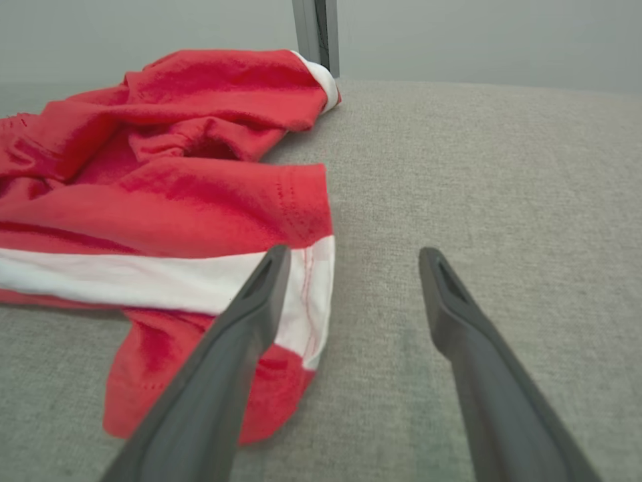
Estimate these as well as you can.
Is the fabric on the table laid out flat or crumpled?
It is crumpled and bunched up on the surface.

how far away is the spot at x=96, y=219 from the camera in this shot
~14.8 cm.

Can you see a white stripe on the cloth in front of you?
Yes, there is one.

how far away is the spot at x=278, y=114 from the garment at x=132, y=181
~8.7 cm.

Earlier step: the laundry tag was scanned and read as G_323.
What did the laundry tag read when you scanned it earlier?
The laundry tag read G_323.

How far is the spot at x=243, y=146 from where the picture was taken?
~17.6 cm.

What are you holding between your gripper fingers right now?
Nothing

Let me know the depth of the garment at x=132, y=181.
~15.8 cm.

